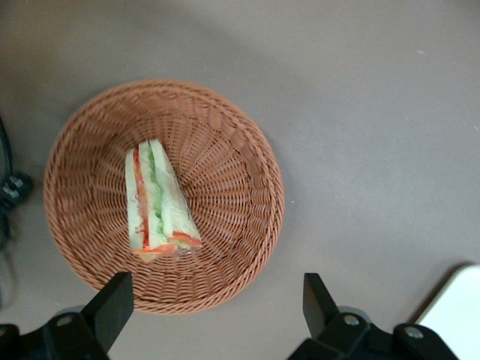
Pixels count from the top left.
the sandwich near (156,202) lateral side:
left
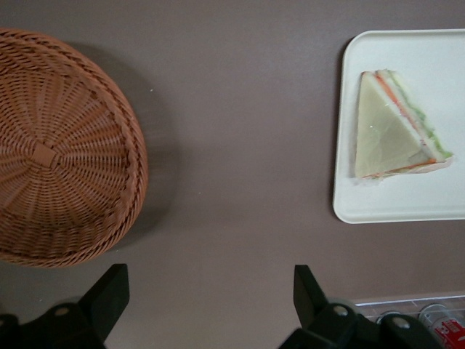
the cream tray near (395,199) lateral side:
right
